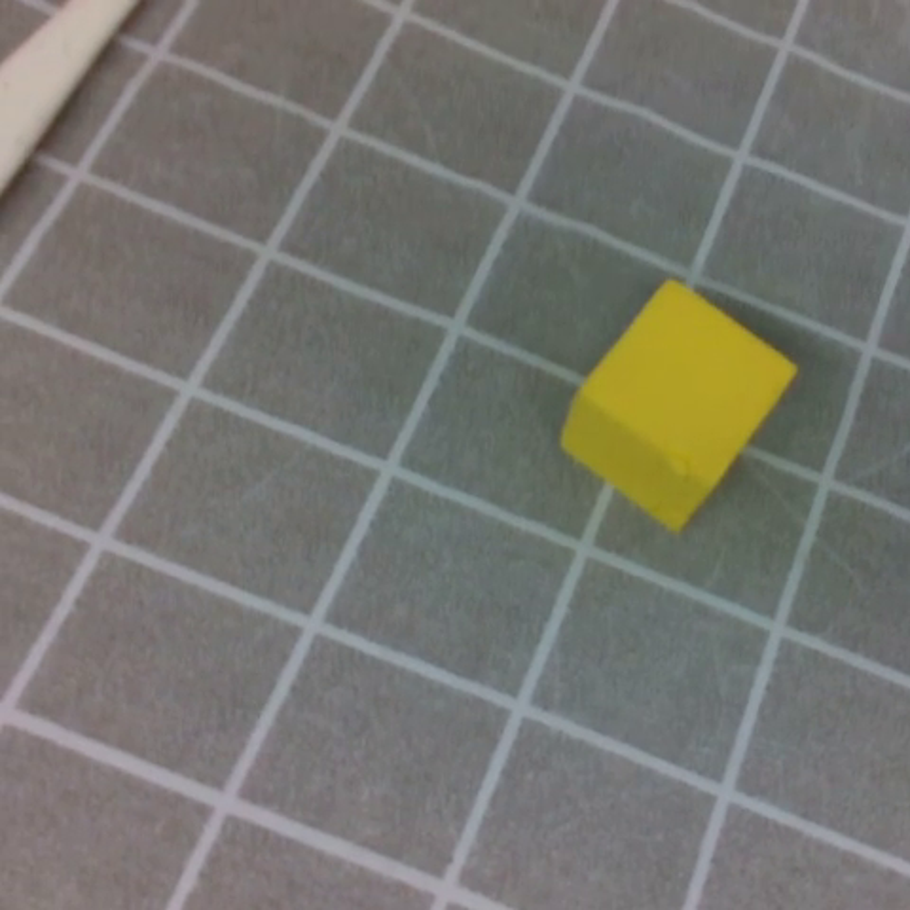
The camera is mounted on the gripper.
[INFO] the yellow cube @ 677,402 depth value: 23cm
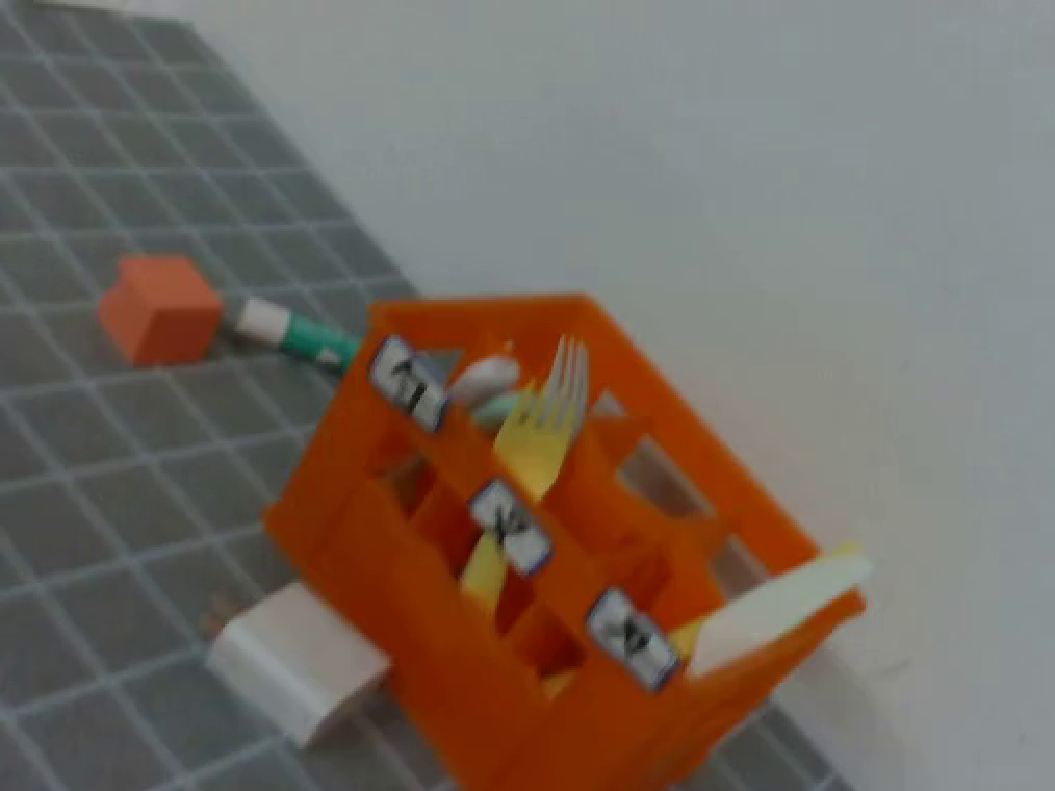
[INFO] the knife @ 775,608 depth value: 45cm
